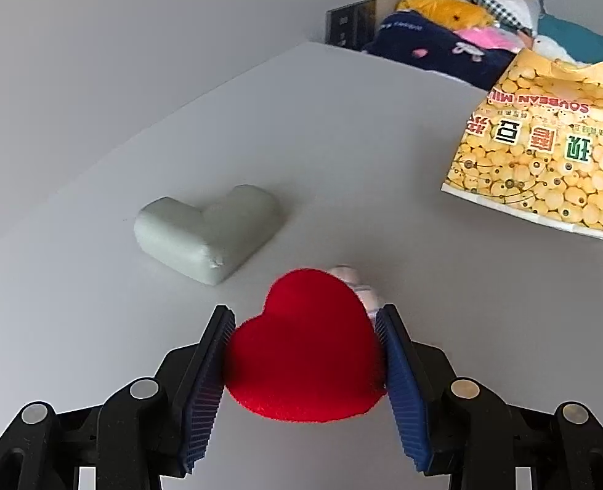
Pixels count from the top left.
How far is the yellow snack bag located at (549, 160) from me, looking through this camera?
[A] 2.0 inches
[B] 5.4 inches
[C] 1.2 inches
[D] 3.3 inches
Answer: [B]
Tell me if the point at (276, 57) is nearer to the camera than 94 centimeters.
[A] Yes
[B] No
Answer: [A]
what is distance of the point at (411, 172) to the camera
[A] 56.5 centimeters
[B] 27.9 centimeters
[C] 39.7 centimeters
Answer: [B]
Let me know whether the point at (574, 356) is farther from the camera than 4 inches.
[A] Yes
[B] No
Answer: [A]
